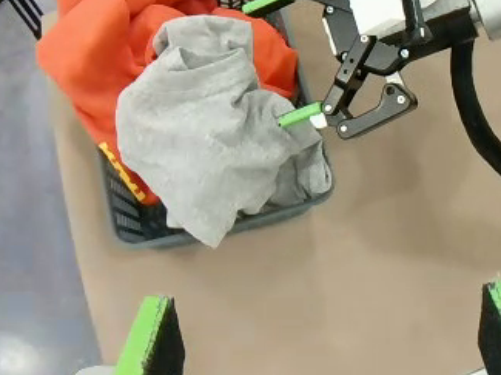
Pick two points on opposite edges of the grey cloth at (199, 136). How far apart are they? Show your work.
True span ≈ 13.7 cm
Edges: (139, 175), (270, 91)
Span in the image = √((270 - 139)² + (175 - 91)²) = 156 px
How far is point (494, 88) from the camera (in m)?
0.725
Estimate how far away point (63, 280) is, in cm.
139.1
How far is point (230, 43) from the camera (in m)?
0.519
